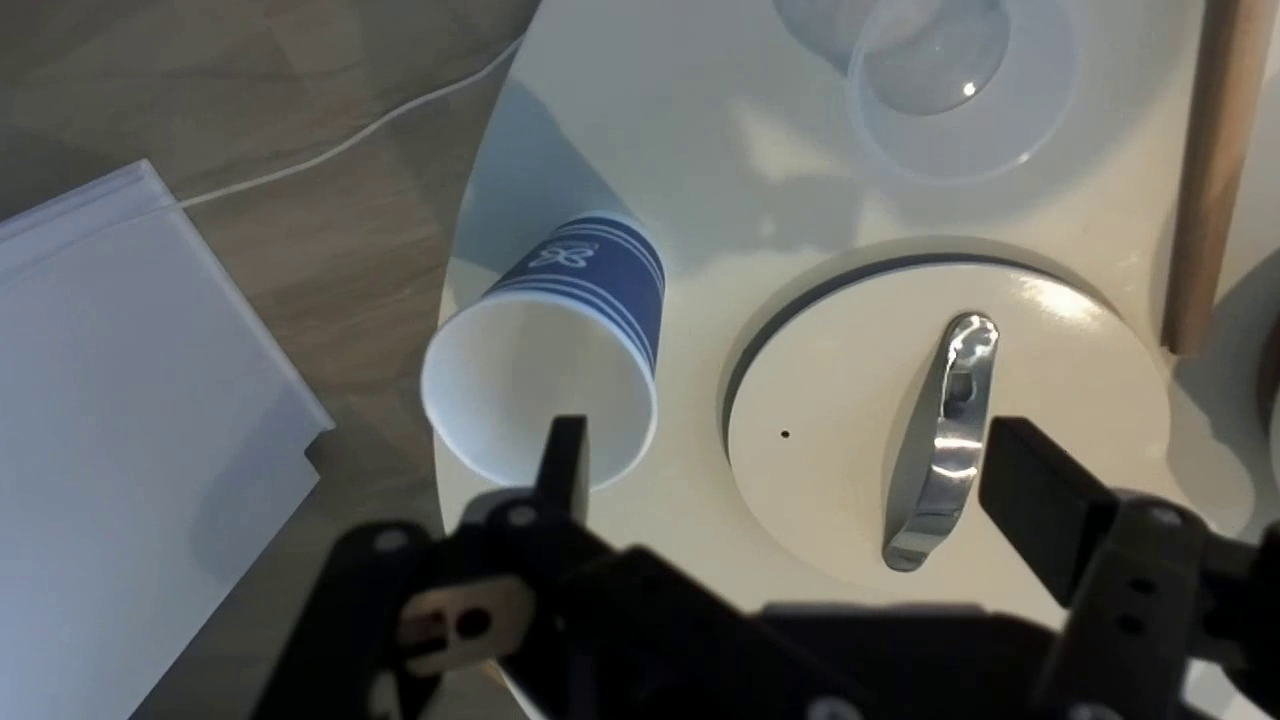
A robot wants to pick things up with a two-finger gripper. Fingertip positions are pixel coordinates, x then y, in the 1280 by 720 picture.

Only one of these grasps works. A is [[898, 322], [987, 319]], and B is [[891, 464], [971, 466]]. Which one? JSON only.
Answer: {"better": "B", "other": "slips"}

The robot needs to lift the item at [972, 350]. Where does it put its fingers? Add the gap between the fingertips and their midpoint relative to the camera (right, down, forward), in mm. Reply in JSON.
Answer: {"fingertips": [[892, 460], [982, 473]], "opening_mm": 42, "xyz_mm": [142, 50, 357]}

